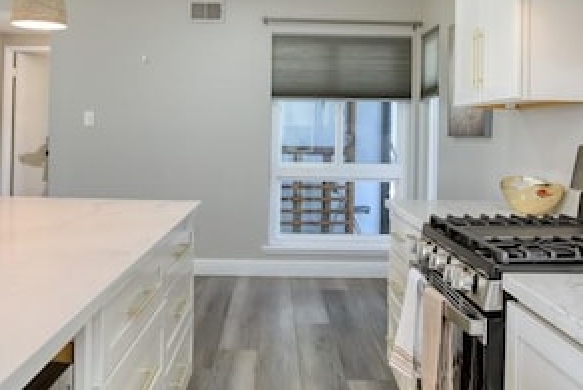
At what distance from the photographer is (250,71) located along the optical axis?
4.93 m

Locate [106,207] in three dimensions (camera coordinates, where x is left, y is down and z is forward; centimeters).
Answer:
(79, 4, 249)

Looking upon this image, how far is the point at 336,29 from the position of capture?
4.93m

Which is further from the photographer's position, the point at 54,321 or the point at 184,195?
the point at 184,195

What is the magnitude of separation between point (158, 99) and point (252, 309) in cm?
198

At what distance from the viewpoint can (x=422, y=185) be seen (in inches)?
196

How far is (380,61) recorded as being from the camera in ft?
16.3

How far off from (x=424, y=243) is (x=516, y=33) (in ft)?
2.86

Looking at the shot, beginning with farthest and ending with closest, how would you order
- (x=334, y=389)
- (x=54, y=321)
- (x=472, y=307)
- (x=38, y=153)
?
(x=38, y=153)
(x=334, y=389)
(x=472, y=307)
(x=54, y=321)

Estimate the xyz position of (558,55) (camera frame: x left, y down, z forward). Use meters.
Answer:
(-1.01, -0.53, 2.14)

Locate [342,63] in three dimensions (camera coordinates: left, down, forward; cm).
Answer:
(-45, -117, 497)

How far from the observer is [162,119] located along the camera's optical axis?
16.3ft

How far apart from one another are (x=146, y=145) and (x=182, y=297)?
276 cm

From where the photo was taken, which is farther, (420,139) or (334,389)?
(420,139)

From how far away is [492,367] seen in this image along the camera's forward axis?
152 centimetres

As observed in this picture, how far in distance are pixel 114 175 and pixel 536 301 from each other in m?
4.24

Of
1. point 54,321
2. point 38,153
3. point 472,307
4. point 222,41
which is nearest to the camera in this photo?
point 54,321

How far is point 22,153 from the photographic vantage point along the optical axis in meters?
6.95

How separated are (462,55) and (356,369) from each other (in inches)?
67.3

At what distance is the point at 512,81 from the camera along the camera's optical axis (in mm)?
2195

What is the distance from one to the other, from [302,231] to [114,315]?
396 cm

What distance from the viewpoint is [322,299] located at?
4499 millimetres

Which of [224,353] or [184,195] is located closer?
[224,353]
